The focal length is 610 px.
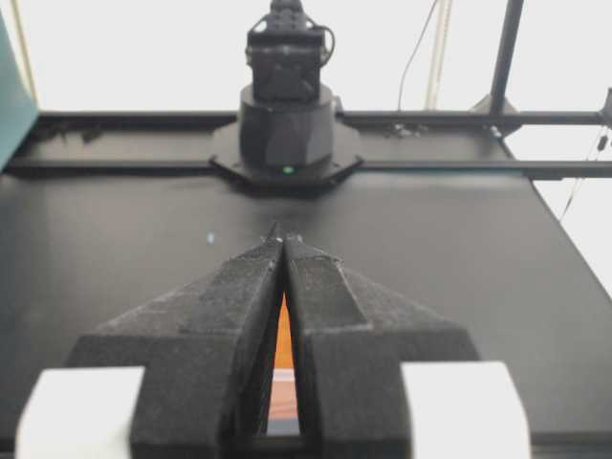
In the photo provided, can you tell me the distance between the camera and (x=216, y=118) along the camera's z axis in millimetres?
970
